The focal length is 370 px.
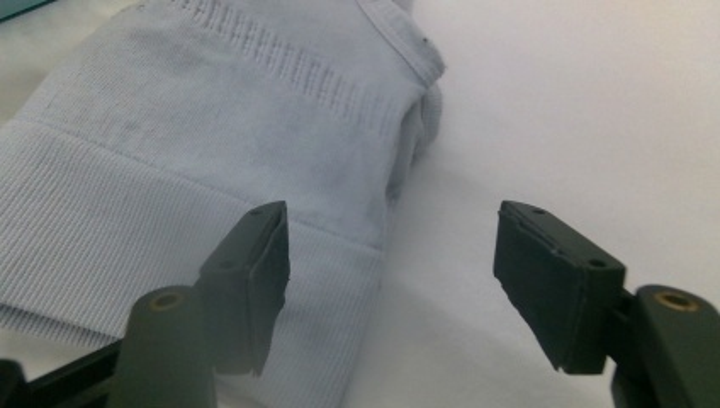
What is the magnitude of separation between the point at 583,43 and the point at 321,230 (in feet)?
0.720

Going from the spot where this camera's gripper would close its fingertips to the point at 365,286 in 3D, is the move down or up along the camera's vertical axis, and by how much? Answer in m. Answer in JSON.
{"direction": "down", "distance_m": 0.021}

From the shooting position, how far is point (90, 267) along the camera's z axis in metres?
0.115

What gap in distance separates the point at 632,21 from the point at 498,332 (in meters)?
0.242

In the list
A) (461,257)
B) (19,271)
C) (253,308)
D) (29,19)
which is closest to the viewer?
(253,308)

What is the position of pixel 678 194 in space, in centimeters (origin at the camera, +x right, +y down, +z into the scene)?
(14.4, -0.4, 16.6)

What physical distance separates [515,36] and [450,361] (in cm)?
21.2

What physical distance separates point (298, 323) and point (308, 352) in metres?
0.012

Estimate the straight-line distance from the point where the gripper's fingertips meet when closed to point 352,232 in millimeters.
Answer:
20

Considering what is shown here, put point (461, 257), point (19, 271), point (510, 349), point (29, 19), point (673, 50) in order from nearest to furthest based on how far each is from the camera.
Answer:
1. point (19, 271)
2. point (510, 349)
3. point (461, 257)
4. point (673, 50)
5. point (29, 19)

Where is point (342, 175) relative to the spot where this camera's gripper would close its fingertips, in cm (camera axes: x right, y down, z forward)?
(-1.5, -1.7, 2.4)

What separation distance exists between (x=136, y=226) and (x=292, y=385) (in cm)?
7.1

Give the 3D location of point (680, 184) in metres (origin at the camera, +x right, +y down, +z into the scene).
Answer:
(0.148, -0.009, 0.169)

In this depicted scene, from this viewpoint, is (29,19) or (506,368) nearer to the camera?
(506,368)

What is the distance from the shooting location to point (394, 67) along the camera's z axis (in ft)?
0.495

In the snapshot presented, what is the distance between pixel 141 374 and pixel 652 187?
206mm

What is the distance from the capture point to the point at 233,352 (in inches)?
2.69

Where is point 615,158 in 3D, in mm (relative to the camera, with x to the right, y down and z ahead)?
(125, -22, 179)

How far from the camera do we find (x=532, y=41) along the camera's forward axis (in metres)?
0.238

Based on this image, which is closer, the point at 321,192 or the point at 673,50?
the point at 321,192

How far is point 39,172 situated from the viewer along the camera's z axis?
11.8cm

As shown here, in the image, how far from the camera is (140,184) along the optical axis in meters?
0.123

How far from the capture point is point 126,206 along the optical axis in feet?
0.397

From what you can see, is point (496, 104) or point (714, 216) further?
point (496, 104)

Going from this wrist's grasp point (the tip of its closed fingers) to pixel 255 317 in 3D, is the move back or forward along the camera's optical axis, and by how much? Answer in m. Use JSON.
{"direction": "back", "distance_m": 0.043}

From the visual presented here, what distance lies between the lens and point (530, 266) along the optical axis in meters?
0.083

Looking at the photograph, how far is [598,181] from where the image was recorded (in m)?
0.172
